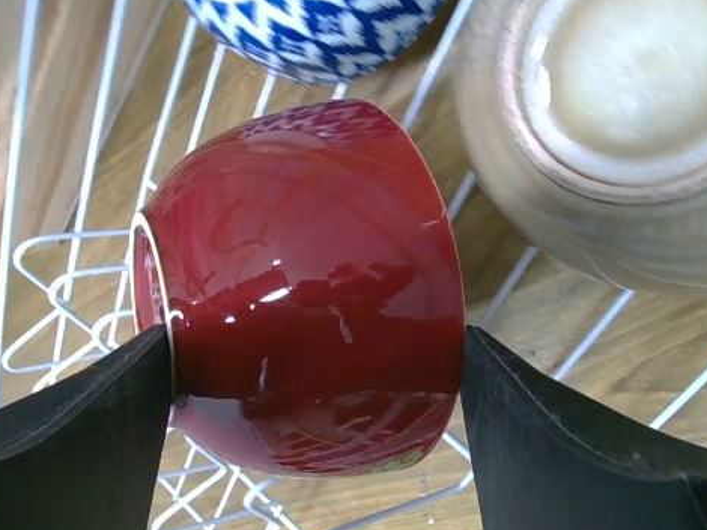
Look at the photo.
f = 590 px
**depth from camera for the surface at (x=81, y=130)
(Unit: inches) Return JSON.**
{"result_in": 12.2}

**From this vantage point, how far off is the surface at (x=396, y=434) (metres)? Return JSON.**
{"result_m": 0.144}

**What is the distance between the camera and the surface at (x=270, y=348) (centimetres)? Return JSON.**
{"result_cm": 13.1}

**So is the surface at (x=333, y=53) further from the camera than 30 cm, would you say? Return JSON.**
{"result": false}

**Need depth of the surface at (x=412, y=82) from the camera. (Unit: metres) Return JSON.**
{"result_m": 0.221}

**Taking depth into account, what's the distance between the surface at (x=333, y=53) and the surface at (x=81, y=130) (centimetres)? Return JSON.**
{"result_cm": 18.3}

